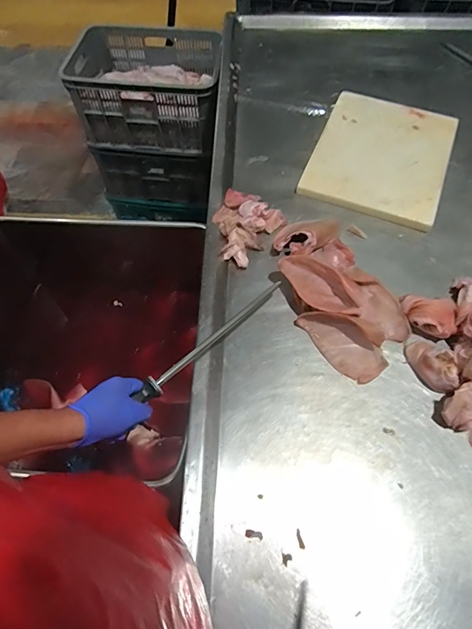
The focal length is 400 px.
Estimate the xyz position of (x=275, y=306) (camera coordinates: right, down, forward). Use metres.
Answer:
(0.077, -0.015, 0.771)

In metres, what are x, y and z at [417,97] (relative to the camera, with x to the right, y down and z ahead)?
(0.486, -0.581, 1.060)

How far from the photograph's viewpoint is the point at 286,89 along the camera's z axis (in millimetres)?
1088

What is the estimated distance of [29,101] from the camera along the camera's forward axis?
2.34 metres

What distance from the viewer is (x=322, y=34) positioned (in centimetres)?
117.3

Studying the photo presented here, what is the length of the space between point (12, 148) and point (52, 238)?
4.401 feet

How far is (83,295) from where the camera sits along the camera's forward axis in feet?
4.66

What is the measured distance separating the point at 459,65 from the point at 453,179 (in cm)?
43.4

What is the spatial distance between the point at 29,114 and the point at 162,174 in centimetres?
134.5

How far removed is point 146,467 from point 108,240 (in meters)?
0.77

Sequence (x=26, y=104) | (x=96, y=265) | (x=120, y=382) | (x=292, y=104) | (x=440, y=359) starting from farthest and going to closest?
(x=26, y=104) > (x=96, y=265) > (x=292, y=104) > (x=440, y=359) > (x=120, y=382)

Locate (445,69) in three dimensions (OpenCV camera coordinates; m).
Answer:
(0.579, -0.677, 1.094)

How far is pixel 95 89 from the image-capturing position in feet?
4.17

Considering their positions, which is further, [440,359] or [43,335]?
[43,335]

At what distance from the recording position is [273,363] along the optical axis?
28.49 inches

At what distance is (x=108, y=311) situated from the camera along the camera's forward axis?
1294 mm

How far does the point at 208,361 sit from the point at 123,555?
42.7 centimetres

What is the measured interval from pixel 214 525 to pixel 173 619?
32.6 centimetres

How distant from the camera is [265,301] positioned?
0.77 meters

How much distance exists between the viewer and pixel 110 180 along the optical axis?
1617mm

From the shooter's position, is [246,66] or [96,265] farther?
[96,265]

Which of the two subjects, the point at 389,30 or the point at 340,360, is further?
the point at 389,30

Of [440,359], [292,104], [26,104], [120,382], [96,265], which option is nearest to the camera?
[120,382]
